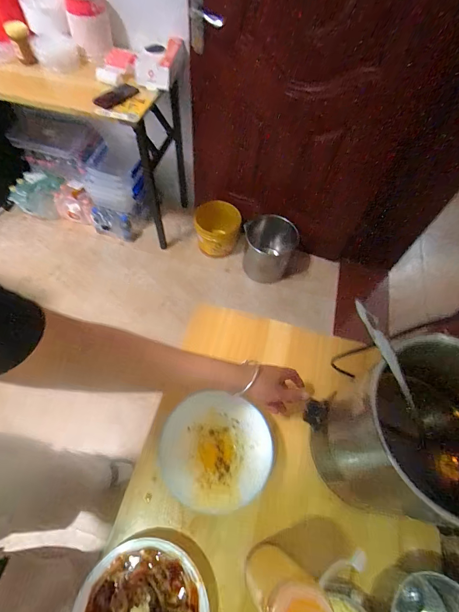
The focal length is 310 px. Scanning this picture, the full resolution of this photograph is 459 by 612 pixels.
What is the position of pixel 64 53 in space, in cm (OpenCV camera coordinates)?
(-62.3, -95.4, 114.1)

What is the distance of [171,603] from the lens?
1.304 ft

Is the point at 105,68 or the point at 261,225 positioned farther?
the point at 261,225

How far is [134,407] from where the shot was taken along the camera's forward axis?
4.311ft

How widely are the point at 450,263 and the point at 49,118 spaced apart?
7.241 ft

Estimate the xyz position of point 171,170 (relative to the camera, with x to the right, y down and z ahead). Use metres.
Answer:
(-0.278, -0.643, 1.456)

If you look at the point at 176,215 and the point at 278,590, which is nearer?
the point at 278,590

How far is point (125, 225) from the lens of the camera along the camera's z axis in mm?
1573

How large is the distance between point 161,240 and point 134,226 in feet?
0.499

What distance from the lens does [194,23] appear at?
106.3 cm

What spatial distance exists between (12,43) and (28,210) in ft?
2.509

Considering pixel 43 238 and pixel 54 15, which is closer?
pixel 54 15

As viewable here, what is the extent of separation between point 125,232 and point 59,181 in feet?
1.362

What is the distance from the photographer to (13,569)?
670 mm

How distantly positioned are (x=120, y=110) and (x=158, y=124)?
0.263 metres

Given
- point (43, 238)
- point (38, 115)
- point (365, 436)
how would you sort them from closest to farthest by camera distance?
point (365, 436) < point (38, 115) < point (43, 238)

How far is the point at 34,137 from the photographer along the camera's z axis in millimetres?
1486

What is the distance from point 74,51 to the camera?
44.71 inches

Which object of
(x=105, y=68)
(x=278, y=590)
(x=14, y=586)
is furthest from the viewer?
(x=105, y=68)

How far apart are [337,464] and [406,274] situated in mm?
1602

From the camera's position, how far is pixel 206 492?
467 mm

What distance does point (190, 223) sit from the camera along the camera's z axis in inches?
62.15

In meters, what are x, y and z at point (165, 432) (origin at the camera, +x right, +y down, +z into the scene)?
(-0.104, 0.205, 0.502)
